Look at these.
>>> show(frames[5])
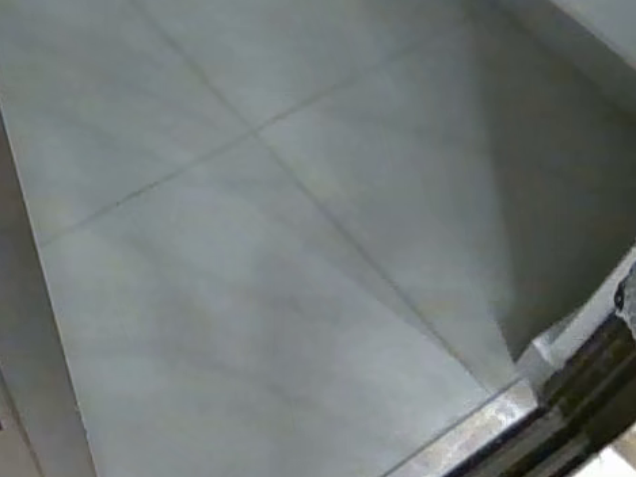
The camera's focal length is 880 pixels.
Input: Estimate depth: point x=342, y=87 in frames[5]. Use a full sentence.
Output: Along the camera's viewing axis, point x=342, y=87 in frames[5] is 1.71 metres out.
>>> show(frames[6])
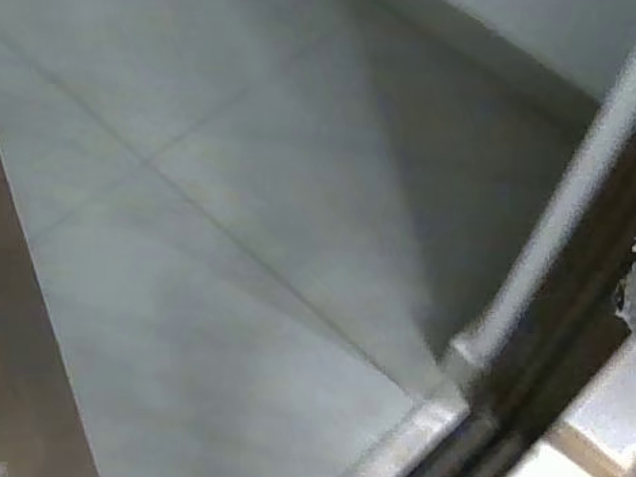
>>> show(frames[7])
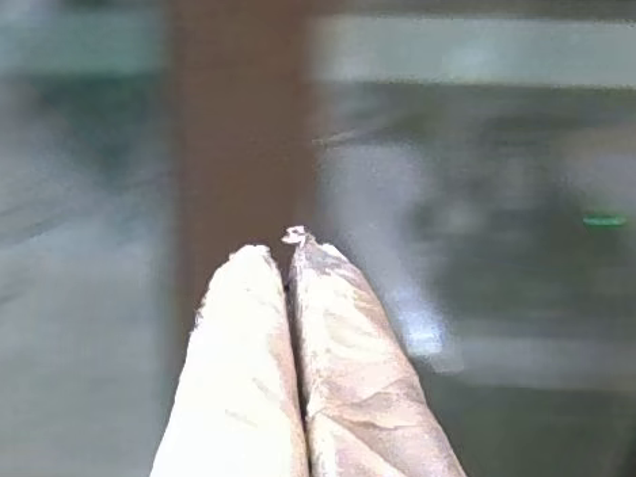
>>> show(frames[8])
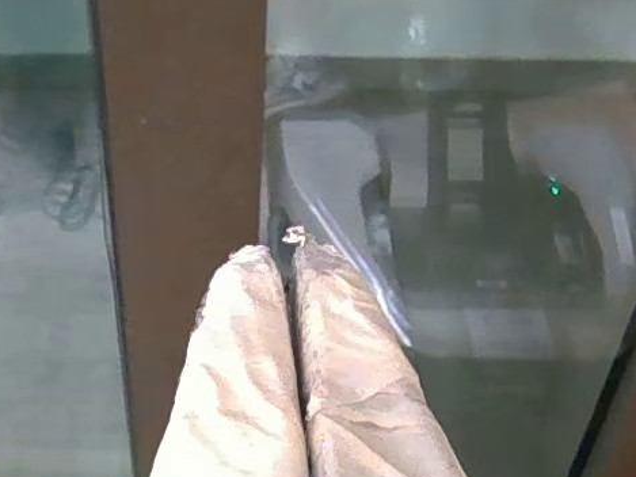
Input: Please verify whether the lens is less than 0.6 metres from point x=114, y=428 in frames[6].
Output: No
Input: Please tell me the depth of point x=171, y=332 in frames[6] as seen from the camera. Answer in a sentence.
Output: The camera's distance to point x=171, y=332 in frames[6] comes out to 1.37 metres.
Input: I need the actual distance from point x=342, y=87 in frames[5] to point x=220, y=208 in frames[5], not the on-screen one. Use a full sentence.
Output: The segment joining point x=342, y=87 in frames[5] and point x=220, y=208 in frames[5] has a length of 0.36 metres.
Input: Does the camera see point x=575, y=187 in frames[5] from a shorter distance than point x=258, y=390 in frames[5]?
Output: No
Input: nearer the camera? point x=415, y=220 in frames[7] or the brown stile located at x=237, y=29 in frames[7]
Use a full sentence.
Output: Out of point x=415, y=220 in frames[7] and the brown stile located at x=237, y=29 in frames[7], closest to the camera is the brown stile located at x=237, y=29 in frames[7].
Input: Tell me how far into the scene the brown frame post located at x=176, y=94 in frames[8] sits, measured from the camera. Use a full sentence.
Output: From the lens, the brown frame post located at x=176, y=94 in frames[8] is about 0.46 metres away.
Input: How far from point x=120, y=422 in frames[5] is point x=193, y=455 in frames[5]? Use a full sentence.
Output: Measured in 3D, the distance from point x=193, y=455 in frames[5] to point x=120, y=422 in frames[5] is 0.12 metres.
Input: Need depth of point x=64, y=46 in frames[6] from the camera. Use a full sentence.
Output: From the lens, point x=64, y=46 in frames[6] is about 1.70 metres away.
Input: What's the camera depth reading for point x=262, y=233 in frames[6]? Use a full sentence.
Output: From the lens, point x=262, y=233 in frames[6] is about 1.49 metres away.
